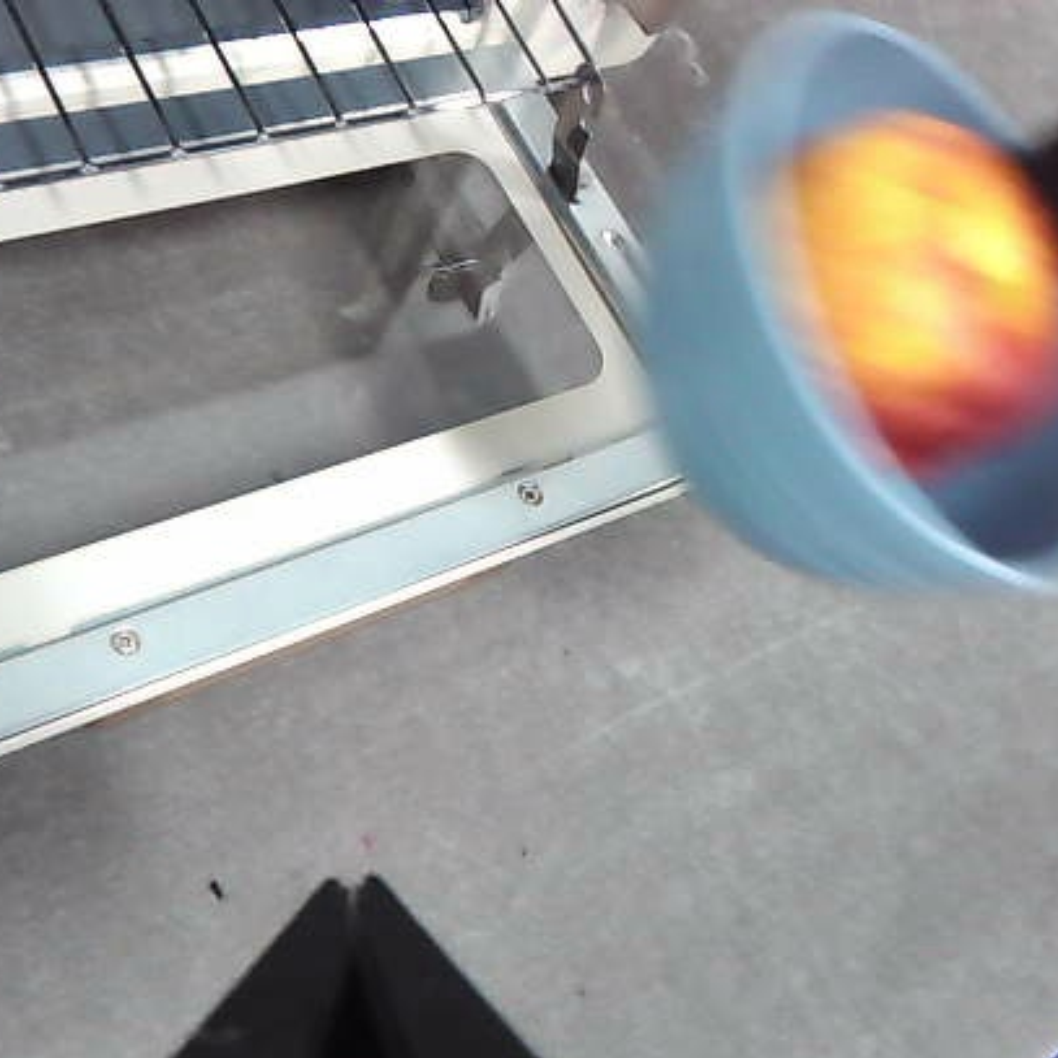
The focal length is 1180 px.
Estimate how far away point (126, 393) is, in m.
0.35
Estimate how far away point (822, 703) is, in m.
0.39
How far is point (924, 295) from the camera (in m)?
0.24
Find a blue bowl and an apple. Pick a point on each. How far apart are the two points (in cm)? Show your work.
Blue bowl: at (1030, 518), depth ~ 26.1 cm
Apple: at (934, 258), depth ~ 24.0 cm
Gap across the image ~ 6.0 cm
Depth gap = 26.1 - 24.0 = 2.1 cm
Straight-line distance = sqrt(gap across the image**2 + depth gap**2) = sqrt(6.0**2 + 2.1**2) = 6.4 cm
